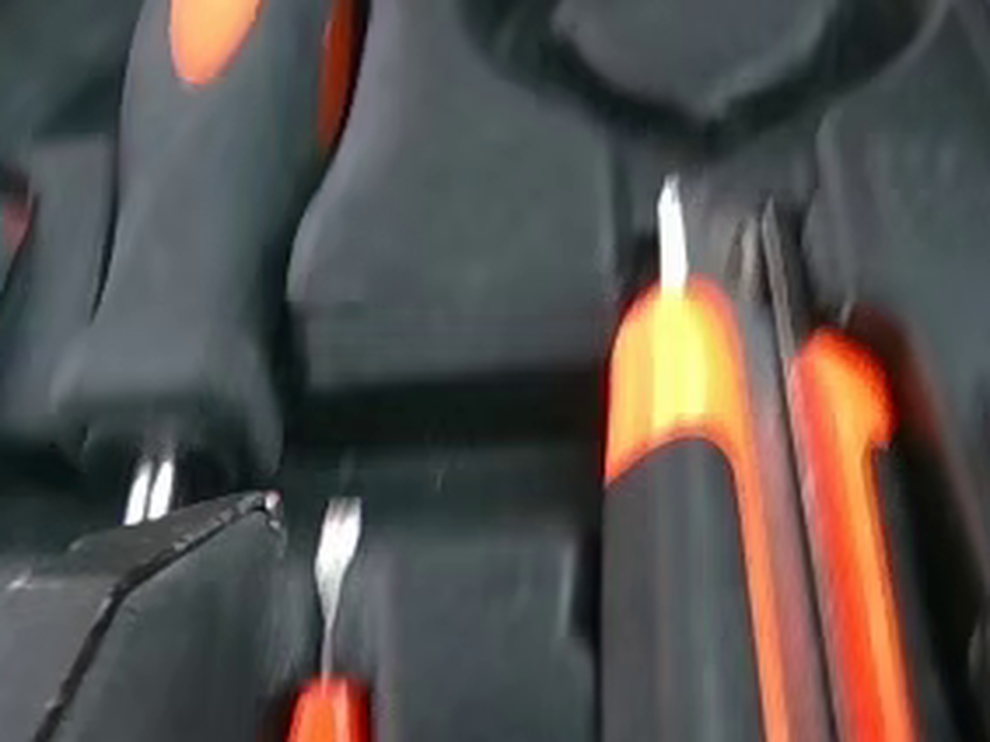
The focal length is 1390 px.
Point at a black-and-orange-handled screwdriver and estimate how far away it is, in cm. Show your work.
Pixel: (239, 64)
Opposite edges: (121, 175), (303, 210)
Size in the image = sqrt((303 - 121)^2 + (210 - 175)^2) = 185 px
True size: about 2.0 cm
Distance = focal length * true size / size in the image = 1390 * 2.0 / 185 = 15.0 cm
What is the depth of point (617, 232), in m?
0.143
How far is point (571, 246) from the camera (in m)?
0.142
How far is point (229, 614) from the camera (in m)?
0.097
